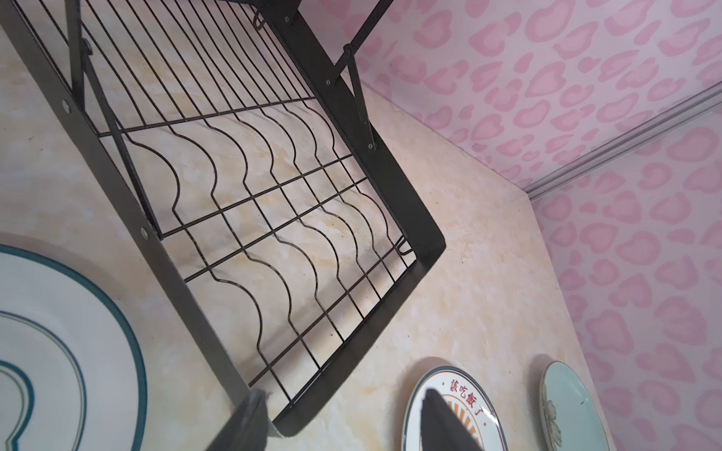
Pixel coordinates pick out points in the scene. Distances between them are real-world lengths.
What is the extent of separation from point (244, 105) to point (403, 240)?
0.249 metres

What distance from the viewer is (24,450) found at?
150 mm

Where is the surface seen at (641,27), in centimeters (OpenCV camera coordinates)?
(47.8, -31.6, 55.7)

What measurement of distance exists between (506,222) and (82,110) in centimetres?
72.9

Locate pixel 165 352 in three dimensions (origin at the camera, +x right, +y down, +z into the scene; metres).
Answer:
(-0.148, 0.089, 0.212)

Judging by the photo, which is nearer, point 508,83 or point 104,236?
point 104,236

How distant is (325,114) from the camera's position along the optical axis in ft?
1.365

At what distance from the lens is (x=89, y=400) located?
6.79 inches

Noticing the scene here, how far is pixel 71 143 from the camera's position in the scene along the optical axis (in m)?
0.227

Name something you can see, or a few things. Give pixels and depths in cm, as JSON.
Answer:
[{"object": "orange sunburst plate", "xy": [467, 388], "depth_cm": 38.3}]

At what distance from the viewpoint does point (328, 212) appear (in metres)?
0.336

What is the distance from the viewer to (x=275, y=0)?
1.298 feet

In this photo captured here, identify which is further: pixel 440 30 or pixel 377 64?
pixel 377 64

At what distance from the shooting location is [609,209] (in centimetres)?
76.7

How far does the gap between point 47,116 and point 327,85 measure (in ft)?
0.926

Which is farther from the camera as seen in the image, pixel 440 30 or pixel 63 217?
pixel 440 30

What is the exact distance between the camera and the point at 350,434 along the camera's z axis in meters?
0.277

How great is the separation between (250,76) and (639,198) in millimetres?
862
